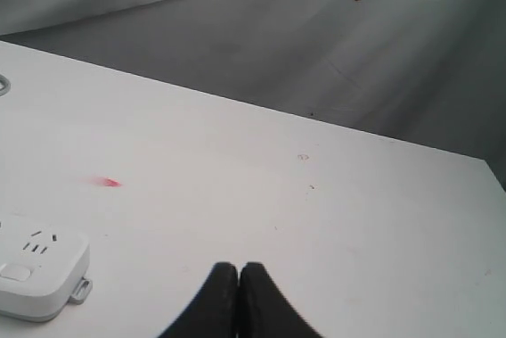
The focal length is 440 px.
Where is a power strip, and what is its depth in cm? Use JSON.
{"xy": [16, 266], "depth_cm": 29.2}
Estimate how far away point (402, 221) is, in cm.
48.8
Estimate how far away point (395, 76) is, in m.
0.902
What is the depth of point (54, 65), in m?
0.654
